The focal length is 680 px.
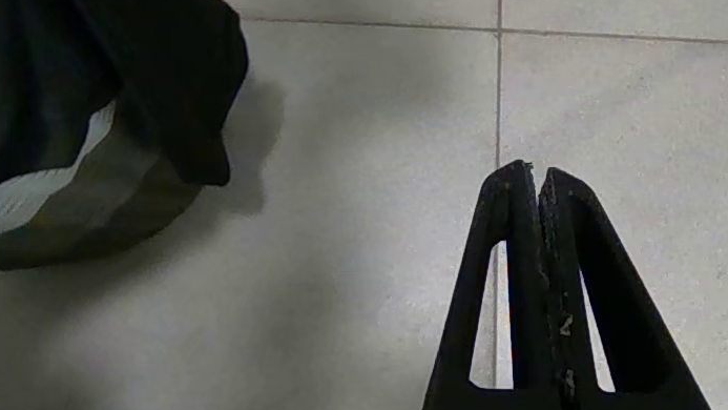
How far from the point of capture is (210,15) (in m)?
0.531

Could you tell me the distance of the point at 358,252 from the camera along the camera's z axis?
67.4cm

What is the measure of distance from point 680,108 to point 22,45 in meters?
0.589

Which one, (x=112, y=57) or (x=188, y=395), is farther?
(x=188, y=395)

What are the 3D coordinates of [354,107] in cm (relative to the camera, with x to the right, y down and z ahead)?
(-0.8, -10.1, 71.7)

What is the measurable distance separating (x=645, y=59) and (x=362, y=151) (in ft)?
1.050

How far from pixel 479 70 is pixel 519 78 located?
4.3cm

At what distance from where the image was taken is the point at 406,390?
634 millimetres

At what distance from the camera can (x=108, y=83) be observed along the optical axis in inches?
16.29

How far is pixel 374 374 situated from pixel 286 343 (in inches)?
3.50

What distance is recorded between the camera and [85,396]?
66.7cm

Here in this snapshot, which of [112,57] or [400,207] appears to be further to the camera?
[400,207]

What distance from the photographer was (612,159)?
667 mm

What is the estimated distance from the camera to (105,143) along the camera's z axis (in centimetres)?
49.7

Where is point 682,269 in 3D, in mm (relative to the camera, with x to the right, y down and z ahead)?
(315, 65, 628)

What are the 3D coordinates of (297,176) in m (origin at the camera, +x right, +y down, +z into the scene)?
(-0.064, -0.029, 0.703)

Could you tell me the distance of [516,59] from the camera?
711 mm

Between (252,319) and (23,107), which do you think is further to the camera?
(252,319)

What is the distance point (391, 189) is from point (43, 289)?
0.343m

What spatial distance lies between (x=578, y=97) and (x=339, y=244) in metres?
0.291

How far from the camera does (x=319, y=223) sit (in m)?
0.686
